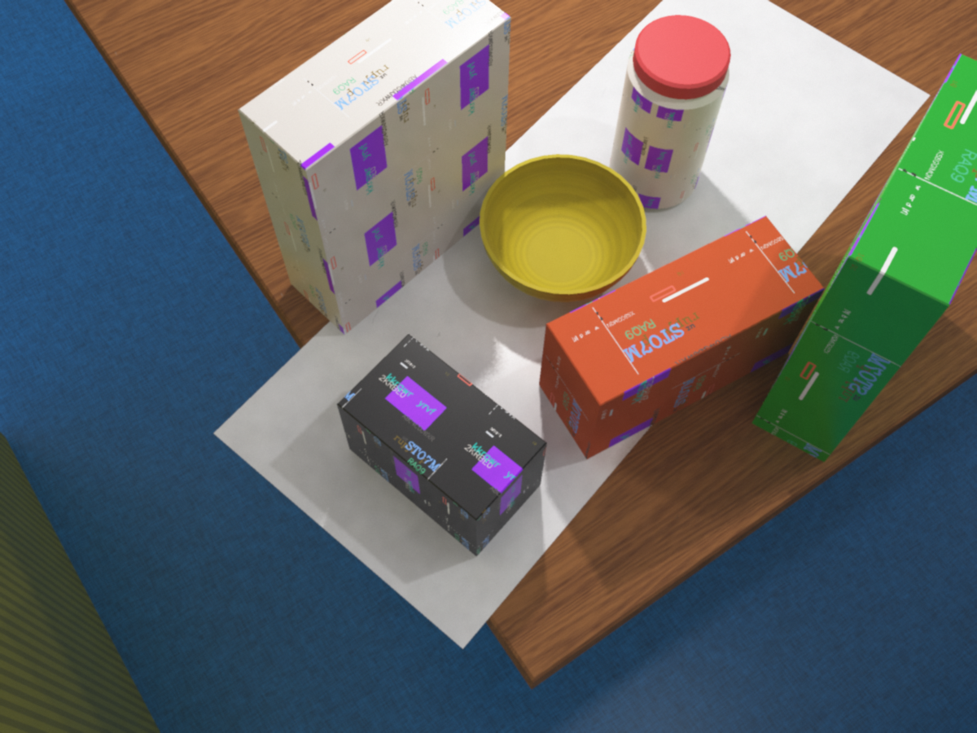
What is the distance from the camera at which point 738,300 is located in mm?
702

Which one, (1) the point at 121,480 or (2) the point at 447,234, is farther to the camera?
(1) the point at 121,480

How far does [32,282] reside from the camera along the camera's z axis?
186.9 cm

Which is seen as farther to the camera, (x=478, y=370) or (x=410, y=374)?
(x=478, y=370)

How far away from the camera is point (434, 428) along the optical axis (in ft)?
2.22

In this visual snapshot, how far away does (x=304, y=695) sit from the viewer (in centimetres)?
156.7

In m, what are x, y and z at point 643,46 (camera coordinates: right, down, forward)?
(0.105, -0.217, 0.730)

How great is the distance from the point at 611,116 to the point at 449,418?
0.34 metres

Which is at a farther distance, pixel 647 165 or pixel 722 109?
pixel 722 109

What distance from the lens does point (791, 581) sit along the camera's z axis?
1648mm

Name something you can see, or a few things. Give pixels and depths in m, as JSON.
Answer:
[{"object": "box", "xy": [383, 149], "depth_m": 0.659}]

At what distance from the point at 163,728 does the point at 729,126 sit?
1180 millimetres

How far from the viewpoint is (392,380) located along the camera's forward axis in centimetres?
69.0

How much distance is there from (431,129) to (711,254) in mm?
203

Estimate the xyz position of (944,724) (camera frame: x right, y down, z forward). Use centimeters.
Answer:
(66.0, 51.7, 155.8)

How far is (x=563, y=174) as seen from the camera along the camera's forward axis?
82.0 centimetres

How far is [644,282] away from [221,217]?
341 millimetres

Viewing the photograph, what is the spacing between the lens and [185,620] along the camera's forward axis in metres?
1.61
